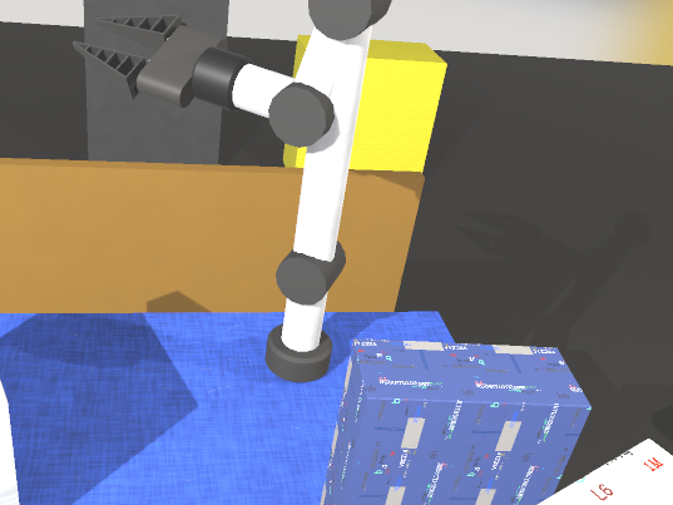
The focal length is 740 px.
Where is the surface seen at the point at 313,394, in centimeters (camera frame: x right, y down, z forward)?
(-2.5, 15.5, 81.2)

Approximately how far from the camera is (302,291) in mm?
763

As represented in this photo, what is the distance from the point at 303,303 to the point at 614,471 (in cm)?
36.9

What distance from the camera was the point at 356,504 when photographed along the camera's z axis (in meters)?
0.575

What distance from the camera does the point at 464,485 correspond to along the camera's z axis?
57.7 cm

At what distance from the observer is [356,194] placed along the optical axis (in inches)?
41.47

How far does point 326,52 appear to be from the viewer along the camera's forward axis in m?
0.641

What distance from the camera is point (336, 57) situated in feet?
2.110

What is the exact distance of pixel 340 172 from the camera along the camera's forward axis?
707 mm

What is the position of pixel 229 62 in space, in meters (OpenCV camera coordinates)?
(-0.099, -0.177, 0.683)

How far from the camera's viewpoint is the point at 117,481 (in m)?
0.670

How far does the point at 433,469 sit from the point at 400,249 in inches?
22.96

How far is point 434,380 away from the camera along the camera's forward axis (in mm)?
544

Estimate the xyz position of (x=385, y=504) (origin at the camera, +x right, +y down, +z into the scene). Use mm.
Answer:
(37, 195, 579)
